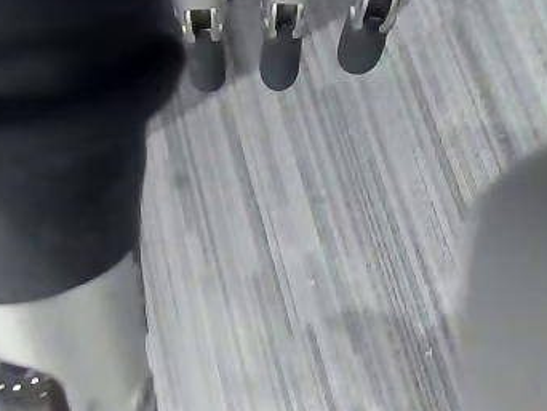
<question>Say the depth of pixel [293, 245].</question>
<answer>roughly 79.5 cm</answer>
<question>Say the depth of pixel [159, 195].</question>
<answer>roughly 96.5 cm</answer>
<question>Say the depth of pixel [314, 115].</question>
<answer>roughly 81.0 cm</answer>
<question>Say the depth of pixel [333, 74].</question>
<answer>roughly 80.2 cm</answer>
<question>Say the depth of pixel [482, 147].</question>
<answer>roughly 67.4 cm</answer>
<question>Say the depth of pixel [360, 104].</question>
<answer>roughly 77.1 cm</answer>
